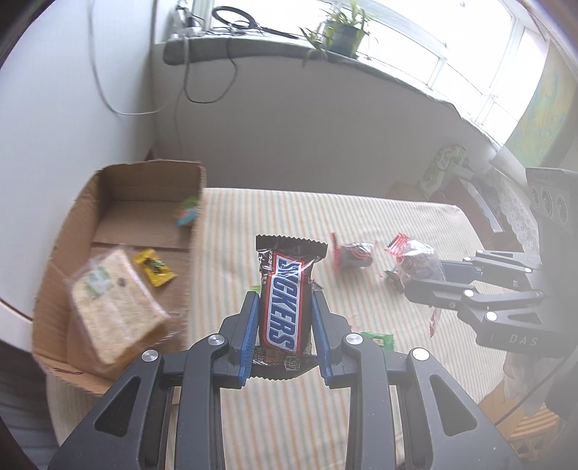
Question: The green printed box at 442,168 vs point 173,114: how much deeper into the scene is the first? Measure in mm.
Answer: Approximately 229 millimeters.

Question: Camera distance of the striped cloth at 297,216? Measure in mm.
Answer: Approximately 311 millimeters.

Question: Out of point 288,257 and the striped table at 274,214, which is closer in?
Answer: Point 288,257.

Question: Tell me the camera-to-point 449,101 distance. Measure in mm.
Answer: Approximately 538 millimeters.

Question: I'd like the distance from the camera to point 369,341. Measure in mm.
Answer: Approximately 74 millimeters.

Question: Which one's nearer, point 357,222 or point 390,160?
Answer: Point 357,222.

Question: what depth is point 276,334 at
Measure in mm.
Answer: Approximately 102 millimeters.

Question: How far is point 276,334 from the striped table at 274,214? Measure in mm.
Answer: Approximately 220 millimeters.

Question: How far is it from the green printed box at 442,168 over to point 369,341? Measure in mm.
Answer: Approximately 995 millimeters.

